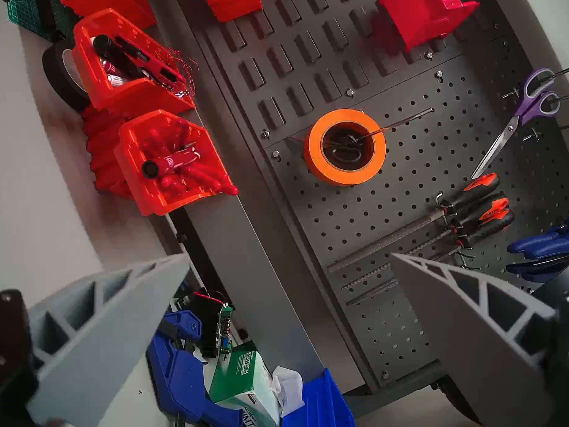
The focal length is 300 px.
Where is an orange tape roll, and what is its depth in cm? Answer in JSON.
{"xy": [343, 162], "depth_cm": 44.0}
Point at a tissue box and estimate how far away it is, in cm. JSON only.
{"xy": [240, 382], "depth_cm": 39.1}
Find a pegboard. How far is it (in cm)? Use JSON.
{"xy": [319, 50], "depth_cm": 48.1}
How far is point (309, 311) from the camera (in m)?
0.494
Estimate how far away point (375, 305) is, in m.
0.477
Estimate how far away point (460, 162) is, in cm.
47.7
